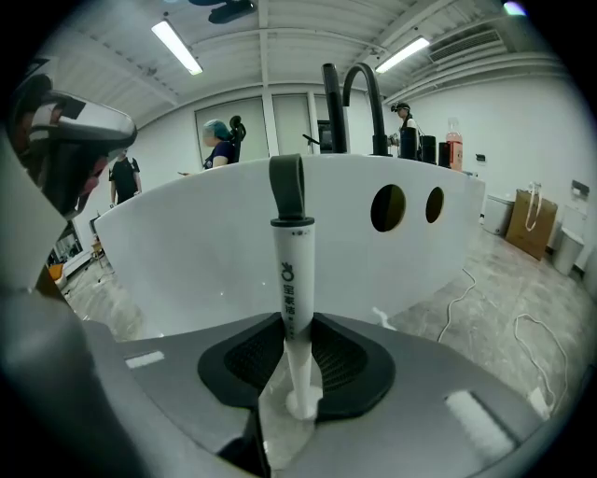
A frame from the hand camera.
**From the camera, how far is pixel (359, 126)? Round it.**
257 cm

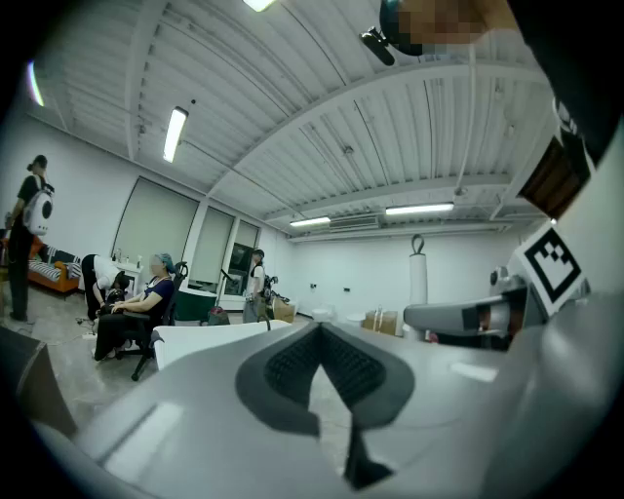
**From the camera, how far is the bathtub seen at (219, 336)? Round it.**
105 cm

